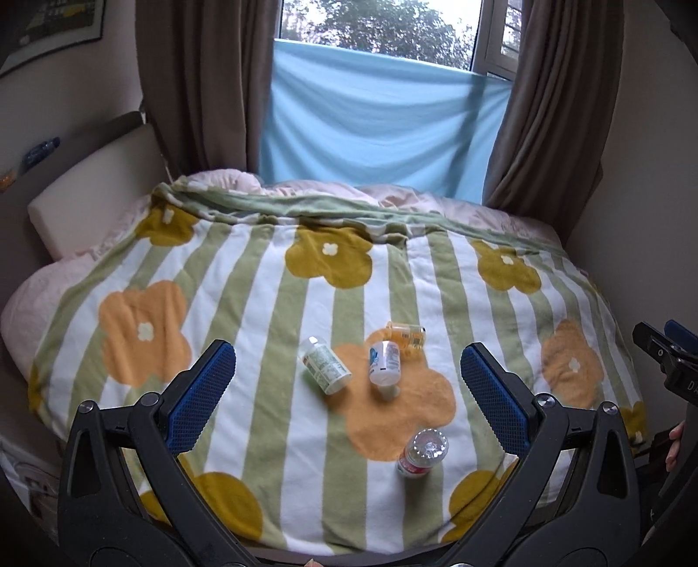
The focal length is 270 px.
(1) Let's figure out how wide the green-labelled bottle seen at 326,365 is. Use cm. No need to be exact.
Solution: Looks like 6 cm.
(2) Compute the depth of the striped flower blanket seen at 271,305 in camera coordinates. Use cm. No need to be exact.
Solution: The depth is 61 cm.
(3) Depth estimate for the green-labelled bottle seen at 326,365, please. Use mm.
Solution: It's roughly 464 mm from the lens.
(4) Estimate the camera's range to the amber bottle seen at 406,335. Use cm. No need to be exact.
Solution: 54 cm from the camera.
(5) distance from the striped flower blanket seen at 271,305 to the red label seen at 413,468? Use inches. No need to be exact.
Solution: About 18 in, straight-line.
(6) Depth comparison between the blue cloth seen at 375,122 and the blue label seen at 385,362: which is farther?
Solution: The blue cloth sits farther back.
